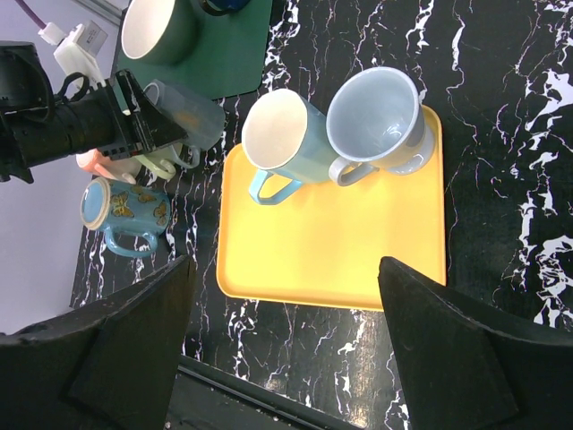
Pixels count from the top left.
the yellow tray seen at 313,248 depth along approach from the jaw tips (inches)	6.6
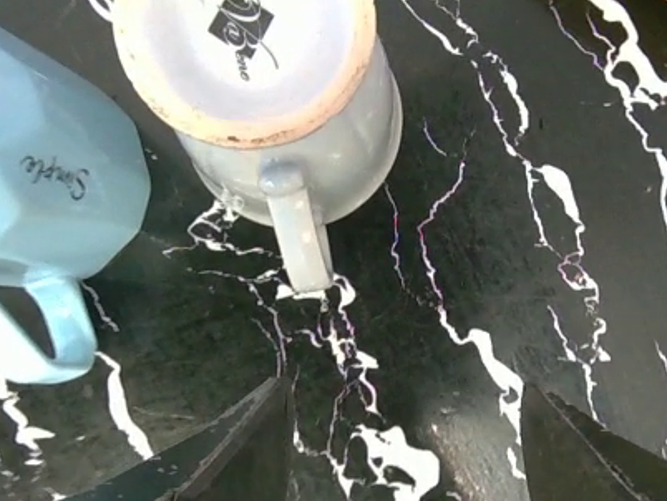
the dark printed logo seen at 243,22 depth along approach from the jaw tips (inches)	3.4
